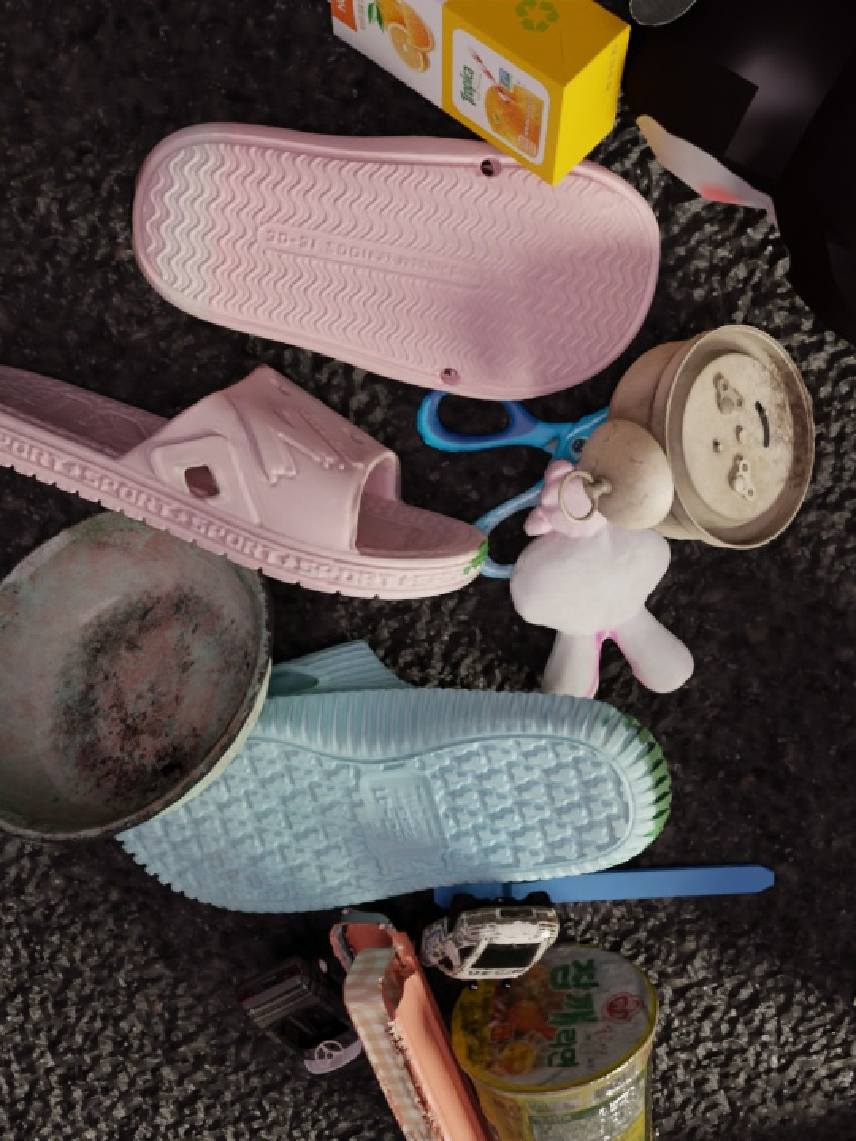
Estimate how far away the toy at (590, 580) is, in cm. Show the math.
Endpoints: (564, 462), (564, 695)
Actual size ≈ 10.6 cm
Size in pixels = 695 - 462 = 233 px
Focal length ≈ 1450 px
Depth = focal length · actual size / size in pixels = 1450 · 10.6 / 233 = 66.0 cm
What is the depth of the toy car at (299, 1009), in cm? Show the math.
Endpoints: (275, 965), (331, 1072)
Actual size ≈ 5.8 cm
Size in pixels = √((331 - 275)² + (1072 - 965)²) = 121 px
Depth = focal length · actual size / size in pixels = 1450 · 5.8 / 121 = 69.5 cm
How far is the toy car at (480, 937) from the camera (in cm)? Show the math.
Endpoints: (418, 943), (559, 934)
Actual size ≈ 6.5 cm
Size in pixels = √((559 - 418)² + (943 - 934)²) = 141 px
Depth = focal length · actual size / size in pixels = 1450 · 6.5 / 141 = 66.8 cm
